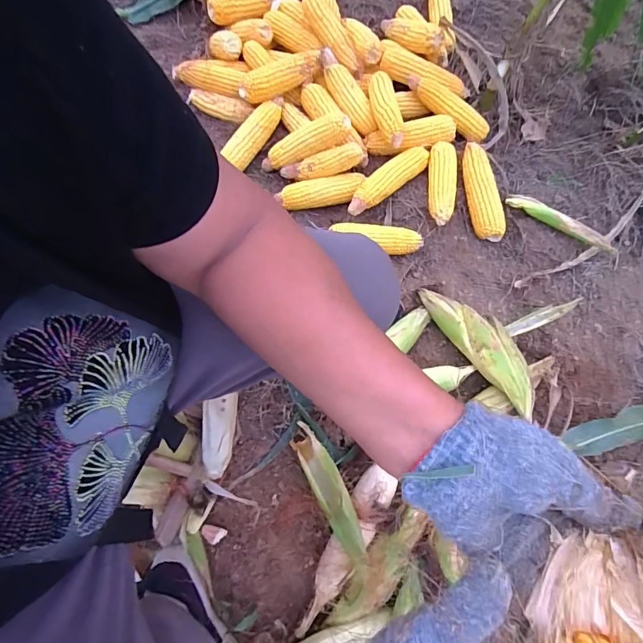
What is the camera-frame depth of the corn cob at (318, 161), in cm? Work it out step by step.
Opposite edges: (282, 176), (364, 149)
True size across the view ≈ 18.1 cm
Size in pixels = √((364 - 282)² + (176 - 149)²) = 86 px
Focal length ≈ 410 px
Distance = focal length · true size / size in pixels = 410 · 18.1 / 86 = 86.3 cm
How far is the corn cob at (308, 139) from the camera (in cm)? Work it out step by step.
Opposite edges: (262, 162), (352, 126)
True size across the view ≈ 20.1 cm
Size in pixels = √((352 - 262)² + (162 - 126)²) = 97 px
Distance = focal length · true size / size in pixels = 410 · 20.1 / 97 = 85.0 cm
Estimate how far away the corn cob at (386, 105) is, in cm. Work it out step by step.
Opposite edges: (375, 73), (397, 148)
True size across the view ≈ 16.8 cm
Size in pixels = √((397 - 375)² + (148 - 73)²) = 78 px
Distance = focal length · true size / size in pixels = 410 · 16.8 / 78 = 88.3 cm
